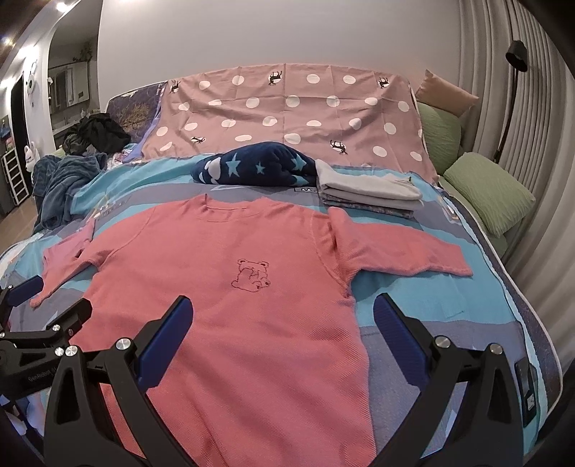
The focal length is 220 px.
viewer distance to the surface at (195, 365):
164 mm.
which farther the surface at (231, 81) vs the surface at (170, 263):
The surface at (231, 81).
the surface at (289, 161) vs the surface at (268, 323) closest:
The surface at (268, 323).
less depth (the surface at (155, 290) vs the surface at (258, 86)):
The surface at (155, 290).
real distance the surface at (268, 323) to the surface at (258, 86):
1151 mm.
